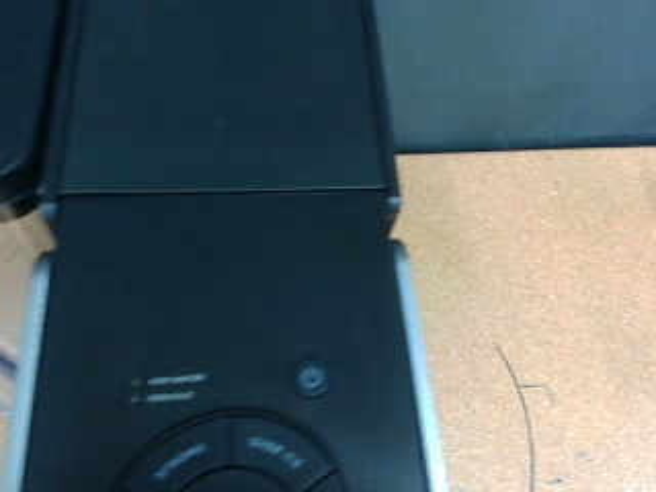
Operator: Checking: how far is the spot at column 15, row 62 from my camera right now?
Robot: around 226mm
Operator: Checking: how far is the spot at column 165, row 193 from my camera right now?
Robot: around 210mm
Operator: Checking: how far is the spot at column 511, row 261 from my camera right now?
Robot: around 566mm
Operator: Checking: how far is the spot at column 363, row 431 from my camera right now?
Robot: around 181mm
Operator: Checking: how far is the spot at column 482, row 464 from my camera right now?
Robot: around 482mm
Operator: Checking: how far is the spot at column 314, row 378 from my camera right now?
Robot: around 186mm
